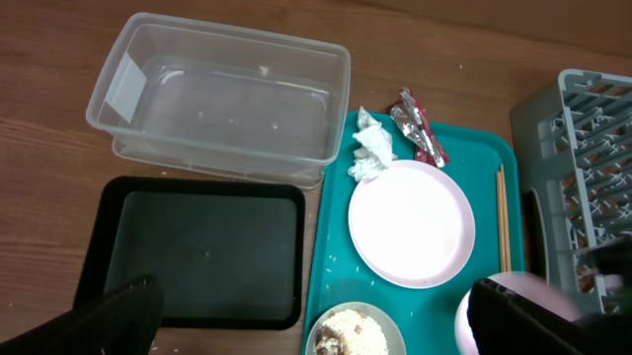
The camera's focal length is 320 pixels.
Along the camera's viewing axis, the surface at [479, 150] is 53.0 cm out.
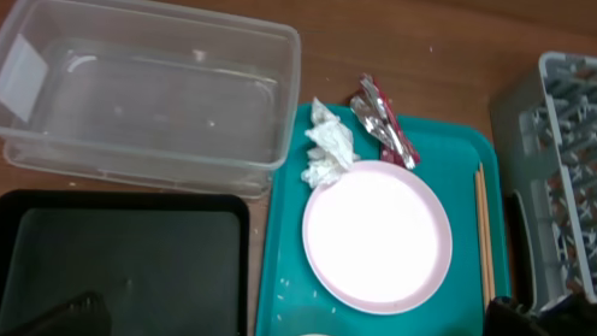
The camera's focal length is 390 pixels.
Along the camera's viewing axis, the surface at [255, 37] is 47.7 cm out.
